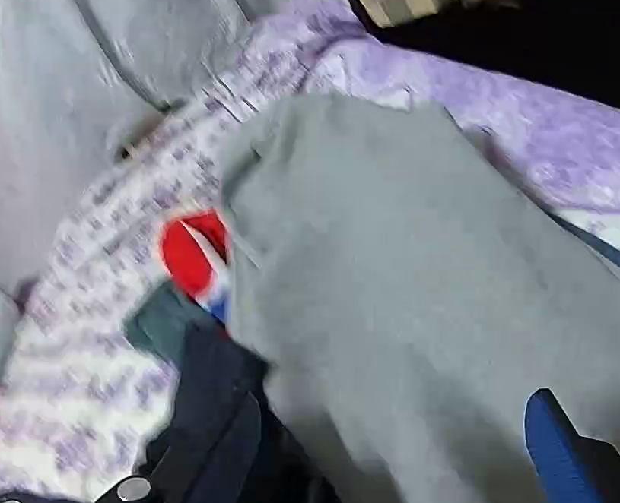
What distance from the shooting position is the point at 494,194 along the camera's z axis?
0.783 ft

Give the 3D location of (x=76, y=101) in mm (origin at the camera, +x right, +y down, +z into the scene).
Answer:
(-472, -295, 812)

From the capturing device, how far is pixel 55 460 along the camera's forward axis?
438 millimetres

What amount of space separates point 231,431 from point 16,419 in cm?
73.2

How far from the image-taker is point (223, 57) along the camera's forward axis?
0.853 m

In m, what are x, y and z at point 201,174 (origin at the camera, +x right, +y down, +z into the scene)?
(-0.181, -0.126, 0.751)

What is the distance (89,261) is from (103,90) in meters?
0.326

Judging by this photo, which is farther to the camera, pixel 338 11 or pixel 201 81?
pixel 201 81

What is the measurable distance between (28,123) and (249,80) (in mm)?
475

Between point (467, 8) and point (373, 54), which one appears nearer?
point (467, 8)

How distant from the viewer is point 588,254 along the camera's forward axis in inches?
7.31

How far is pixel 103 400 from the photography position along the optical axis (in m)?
0.463

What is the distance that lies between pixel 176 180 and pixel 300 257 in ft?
1.701

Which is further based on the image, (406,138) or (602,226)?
(406,138)

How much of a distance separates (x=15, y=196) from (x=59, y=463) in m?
0.681

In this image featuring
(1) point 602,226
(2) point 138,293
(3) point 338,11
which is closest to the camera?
(1) point 602,226

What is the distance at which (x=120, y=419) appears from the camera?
41.0 cm

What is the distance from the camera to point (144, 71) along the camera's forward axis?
2.701ft

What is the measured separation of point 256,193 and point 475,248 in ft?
0.866

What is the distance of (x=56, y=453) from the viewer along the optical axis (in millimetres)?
447

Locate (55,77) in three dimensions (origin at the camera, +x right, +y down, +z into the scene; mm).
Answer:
(-517, -341, 783)

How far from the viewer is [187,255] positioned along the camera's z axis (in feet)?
1.669

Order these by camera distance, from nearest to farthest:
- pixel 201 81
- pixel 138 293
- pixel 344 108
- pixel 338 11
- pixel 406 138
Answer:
pixel 406 138
pixel 344 108
pixel 138 293
pixel 338 11
pixel 201 81
